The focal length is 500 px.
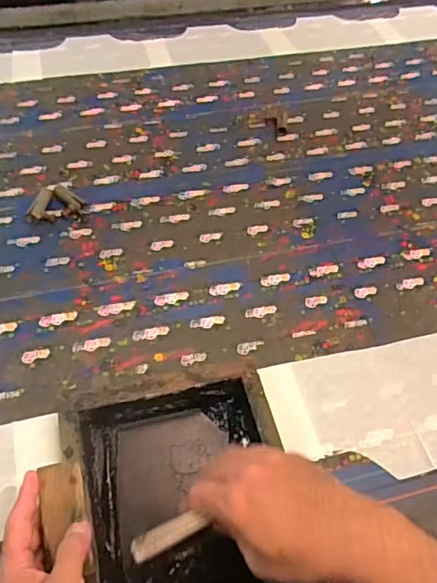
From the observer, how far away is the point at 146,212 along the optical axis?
806mm

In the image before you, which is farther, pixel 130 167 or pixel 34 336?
pixel 130 167

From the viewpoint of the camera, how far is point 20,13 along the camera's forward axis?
1231mm

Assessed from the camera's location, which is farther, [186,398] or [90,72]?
[90,72]

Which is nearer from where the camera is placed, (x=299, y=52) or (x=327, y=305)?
(x=327, y=305)

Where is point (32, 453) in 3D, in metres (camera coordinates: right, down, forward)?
(-0.209, 0.182, 0.563)

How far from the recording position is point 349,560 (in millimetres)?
347

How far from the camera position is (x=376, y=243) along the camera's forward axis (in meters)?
0.79

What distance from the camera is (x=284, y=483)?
1.263 ft

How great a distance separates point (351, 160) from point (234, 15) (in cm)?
68.3

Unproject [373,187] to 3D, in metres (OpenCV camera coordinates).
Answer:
(0.268, -0.180, 0.875)

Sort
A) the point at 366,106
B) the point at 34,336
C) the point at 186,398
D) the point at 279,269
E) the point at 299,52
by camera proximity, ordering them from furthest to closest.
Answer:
1. the point at 299,52
2. the point at 366,106
3. the point at 279,269
4. the point at 34,336
5. the point at 186,398

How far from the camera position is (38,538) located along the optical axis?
45.4 centimetres

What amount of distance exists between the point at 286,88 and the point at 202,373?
0.73m

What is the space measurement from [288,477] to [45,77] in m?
0.97

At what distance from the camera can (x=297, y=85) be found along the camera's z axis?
1074 millimetres

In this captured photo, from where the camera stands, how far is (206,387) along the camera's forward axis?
578 mm

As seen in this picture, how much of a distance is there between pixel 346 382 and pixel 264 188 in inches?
14.84

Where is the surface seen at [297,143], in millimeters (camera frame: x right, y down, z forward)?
(147, -275, 942)

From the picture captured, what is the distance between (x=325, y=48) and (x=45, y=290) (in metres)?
0.89

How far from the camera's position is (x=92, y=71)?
3.541 ft

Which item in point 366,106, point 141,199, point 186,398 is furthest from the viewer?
point 366,106

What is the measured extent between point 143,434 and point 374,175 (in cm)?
60.9
